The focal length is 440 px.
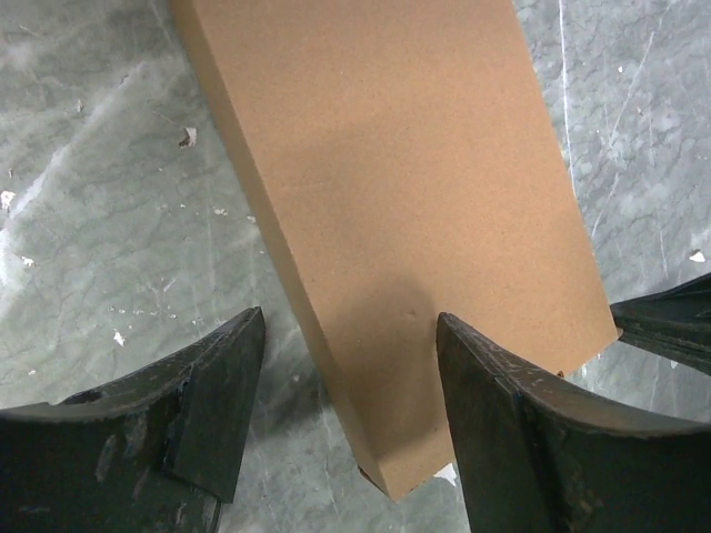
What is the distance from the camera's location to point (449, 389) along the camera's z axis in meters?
0.133

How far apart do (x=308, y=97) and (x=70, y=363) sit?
0.384ft

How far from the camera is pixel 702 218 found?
28.8 cm

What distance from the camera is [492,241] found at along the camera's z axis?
0.557 feet

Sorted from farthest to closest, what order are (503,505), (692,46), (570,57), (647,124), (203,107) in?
(692,46), (647,124), (570,57), (203,107), (503,505)

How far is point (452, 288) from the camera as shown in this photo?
163 millimetres

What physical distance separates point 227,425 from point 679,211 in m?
0.304

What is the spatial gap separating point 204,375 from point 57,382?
7.7 cm

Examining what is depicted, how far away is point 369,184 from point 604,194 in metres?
0.170

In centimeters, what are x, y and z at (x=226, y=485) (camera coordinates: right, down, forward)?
(-3.3, 5.5, 11.0)

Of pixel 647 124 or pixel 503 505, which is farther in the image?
pixel 647 124

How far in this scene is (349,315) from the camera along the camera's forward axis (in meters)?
0.148

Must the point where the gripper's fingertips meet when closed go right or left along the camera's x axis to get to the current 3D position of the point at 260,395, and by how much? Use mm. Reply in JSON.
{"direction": "left", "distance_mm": 37}

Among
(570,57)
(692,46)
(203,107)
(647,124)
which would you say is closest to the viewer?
(203,107)

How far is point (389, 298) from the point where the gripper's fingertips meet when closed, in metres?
0.015

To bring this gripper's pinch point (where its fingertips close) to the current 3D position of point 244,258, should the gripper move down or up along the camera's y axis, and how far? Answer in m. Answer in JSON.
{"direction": "up", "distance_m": 0.023}

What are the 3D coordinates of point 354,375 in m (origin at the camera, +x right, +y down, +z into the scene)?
(0.000, 0.036, 0.148)

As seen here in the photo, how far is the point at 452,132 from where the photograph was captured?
0.164 metres

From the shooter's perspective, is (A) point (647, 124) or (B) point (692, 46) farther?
(B) point (692, 46)

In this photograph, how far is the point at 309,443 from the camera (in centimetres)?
17.0

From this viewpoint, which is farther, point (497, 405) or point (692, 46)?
point (692, 46)

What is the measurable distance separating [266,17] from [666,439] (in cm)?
15.3

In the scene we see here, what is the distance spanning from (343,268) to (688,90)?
0.295 metres

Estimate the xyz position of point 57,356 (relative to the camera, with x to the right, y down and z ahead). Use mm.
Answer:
(-95, 28, 138)

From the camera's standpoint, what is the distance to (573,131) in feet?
0.792

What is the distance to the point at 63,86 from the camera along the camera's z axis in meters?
0.143

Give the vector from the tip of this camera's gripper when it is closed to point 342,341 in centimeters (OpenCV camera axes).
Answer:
(-0.5, 0.5, -0.3)
